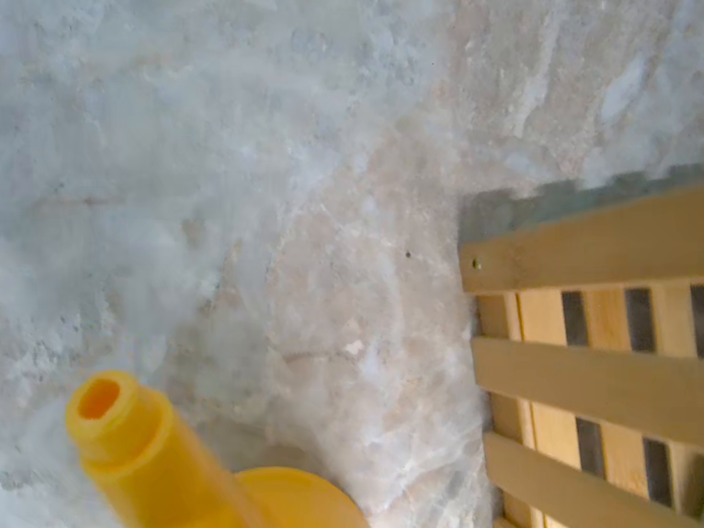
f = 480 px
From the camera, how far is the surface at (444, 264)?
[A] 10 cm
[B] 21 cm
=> [B]
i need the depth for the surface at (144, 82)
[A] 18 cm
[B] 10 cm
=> [A]
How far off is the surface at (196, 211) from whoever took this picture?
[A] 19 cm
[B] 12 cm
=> [A]
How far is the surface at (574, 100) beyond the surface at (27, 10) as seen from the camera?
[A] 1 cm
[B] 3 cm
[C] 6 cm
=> [C]
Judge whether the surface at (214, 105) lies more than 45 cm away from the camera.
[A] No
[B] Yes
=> [A]
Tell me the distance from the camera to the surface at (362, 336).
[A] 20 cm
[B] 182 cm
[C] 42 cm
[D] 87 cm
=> [A]
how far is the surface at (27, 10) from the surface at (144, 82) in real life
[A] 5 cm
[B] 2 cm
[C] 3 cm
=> [A]
